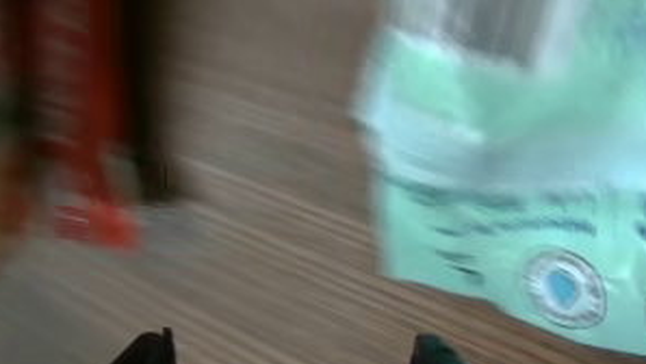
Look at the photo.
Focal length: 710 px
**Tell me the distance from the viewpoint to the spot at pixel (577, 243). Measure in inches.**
about 4.8 inches

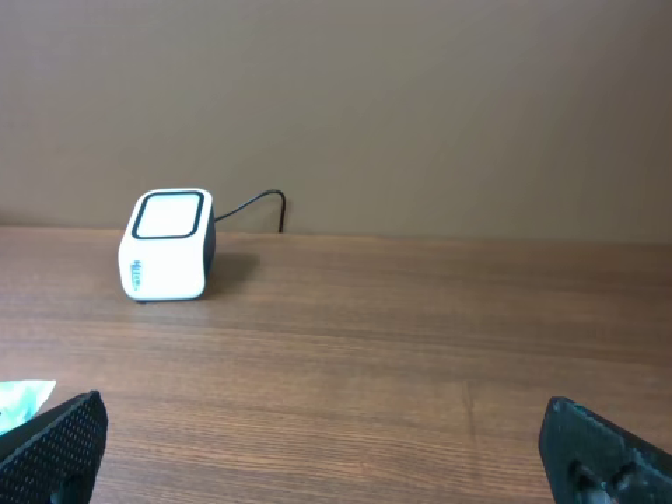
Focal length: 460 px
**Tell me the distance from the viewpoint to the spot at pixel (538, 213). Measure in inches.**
about 23.7 inches

